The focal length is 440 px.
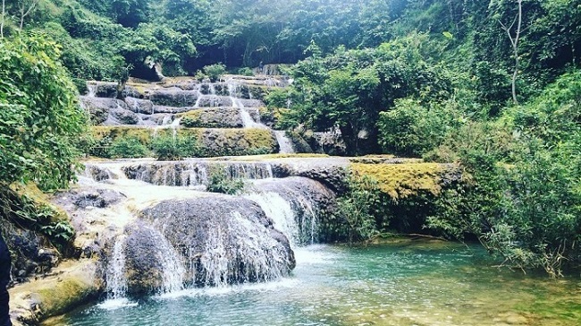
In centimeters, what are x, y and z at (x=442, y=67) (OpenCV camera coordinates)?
(682, -428, 1972)

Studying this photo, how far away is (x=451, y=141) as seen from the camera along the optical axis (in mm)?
14266

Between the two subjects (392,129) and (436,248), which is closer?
(436,248)

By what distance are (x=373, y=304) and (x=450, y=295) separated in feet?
4.52

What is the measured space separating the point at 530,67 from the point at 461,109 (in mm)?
4923

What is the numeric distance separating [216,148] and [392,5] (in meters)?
21.5

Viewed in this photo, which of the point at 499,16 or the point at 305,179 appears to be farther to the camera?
the point at 499,16

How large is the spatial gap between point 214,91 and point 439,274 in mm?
21394

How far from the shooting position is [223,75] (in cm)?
3155

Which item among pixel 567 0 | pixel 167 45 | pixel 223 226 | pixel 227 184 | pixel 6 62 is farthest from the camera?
pixel 167 45

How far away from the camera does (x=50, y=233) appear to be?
24.6 feet

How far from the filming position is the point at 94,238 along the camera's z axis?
7840 mm

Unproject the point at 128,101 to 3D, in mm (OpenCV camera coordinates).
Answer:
(-8859, -3343, 23922)

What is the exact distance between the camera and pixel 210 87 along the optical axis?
27688 mm

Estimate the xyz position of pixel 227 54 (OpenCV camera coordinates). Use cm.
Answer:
(-557, -960, 3872)

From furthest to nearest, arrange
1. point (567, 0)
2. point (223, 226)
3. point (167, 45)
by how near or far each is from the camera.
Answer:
point (167, 45)
point (567, 0)
point (223, 226)

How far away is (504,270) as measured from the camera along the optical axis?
885 centimetres

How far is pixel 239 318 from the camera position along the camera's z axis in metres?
6.39

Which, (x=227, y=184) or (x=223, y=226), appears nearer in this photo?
(x=223, y=226)

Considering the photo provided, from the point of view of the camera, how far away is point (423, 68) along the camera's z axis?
1861 cm

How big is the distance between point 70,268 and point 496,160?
1058 centimetres

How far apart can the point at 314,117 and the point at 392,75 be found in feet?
12.1

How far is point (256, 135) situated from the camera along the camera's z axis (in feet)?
66.5
